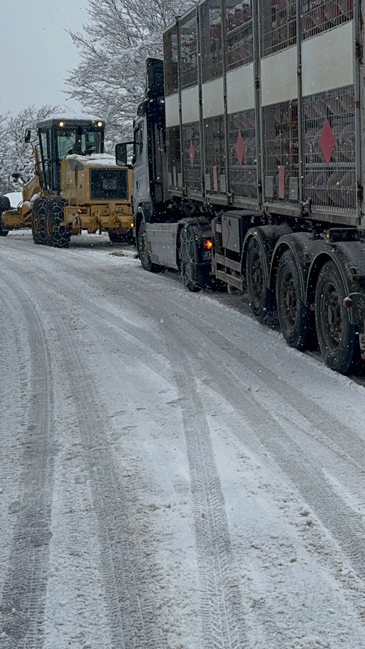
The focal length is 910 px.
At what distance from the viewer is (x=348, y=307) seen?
713 centimetres

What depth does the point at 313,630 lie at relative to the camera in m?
3.54

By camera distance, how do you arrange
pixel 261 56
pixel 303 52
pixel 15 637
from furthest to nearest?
pixel 261 56
pixel 303 52
pixel 15 637

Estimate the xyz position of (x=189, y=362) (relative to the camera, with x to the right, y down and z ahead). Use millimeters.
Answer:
(66, 333, 8206)

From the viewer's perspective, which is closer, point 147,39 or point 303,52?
point 303,52

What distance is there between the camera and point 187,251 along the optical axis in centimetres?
1345

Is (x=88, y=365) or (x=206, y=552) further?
(x=88, y=365)

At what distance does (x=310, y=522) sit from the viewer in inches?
178

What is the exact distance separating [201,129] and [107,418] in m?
6.87

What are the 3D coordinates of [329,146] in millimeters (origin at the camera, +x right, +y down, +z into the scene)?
(1230, -1492, 7480)

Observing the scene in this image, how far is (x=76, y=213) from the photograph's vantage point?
21.7 m

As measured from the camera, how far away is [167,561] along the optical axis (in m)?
4.20

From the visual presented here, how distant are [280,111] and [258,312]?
93.2 inches

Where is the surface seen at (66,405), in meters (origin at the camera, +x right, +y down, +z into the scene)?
(-0.86, 0.60, 6.92)

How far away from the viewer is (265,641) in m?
3.48

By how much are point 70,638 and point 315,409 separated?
334 centimetres

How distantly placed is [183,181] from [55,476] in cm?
911

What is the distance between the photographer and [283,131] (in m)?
8.80

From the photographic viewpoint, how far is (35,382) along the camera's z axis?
7643mm

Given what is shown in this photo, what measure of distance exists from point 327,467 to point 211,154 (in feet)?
24.3

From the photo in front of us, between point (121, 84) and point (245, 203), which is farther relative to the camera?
point (121, 84)

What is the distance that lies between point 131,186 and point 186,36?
5.31 metres

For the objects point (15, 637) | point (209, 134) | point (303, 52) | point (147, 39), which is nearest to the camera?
point (15, 637)
